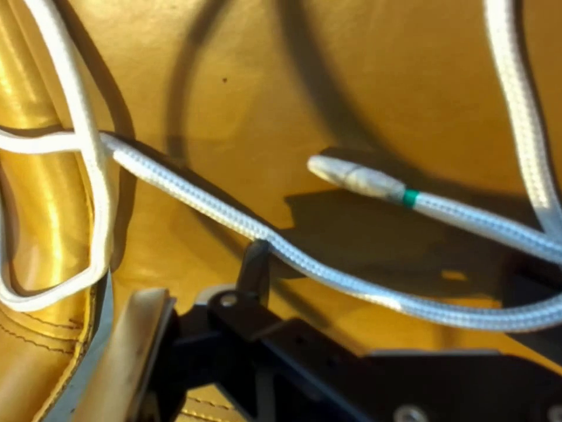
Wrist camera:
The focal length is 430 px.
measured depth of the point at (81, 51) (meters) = 0.15
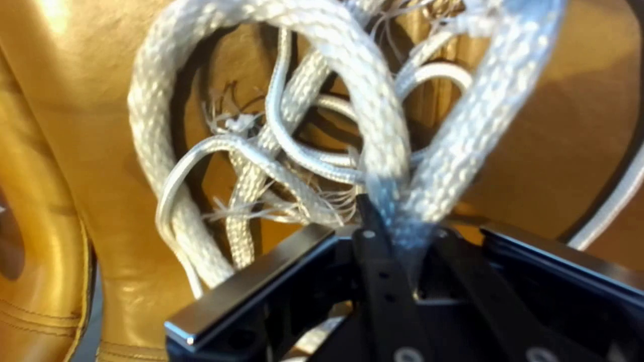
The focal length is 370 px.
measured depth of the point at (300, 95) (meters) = 0.16
